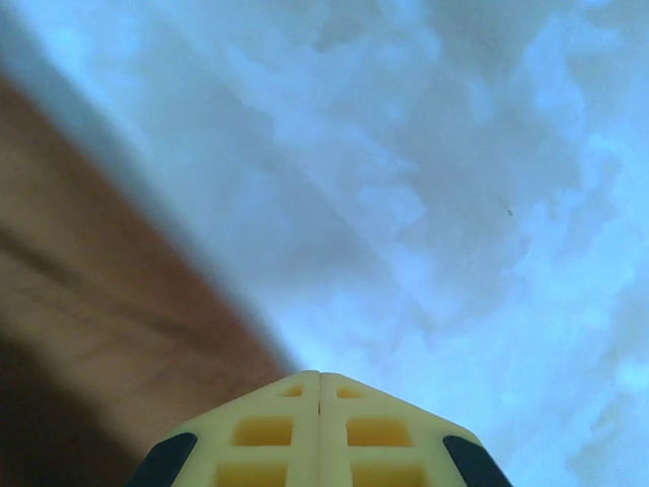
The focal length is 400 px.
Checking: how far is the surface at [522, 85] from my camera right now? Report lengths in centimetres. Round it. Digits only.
12
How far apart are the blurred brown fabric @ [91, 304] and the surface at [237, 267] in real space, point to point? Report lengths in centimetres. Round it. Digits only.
4
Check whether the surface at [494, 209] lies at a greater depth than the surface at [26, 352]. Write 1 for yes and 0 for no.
1
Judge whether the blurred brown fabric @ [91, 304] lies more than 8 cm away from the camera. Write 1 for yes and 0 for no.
1
